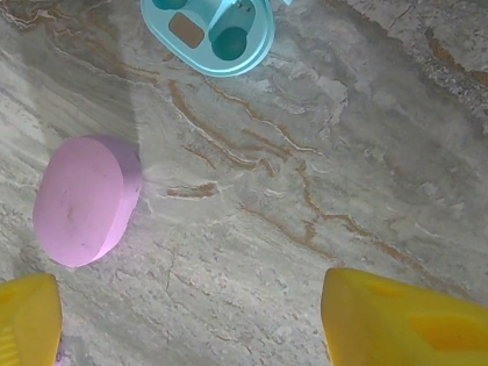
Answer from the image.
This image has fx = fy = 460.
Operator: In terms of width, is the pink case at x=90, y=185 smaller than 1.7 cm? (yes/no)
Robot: No.
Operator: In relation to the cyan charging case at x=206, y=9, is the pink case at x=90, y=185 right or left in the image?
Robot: left
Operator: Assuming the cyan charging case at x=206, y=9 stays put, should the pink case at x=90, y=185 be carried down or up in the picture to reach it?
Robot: up
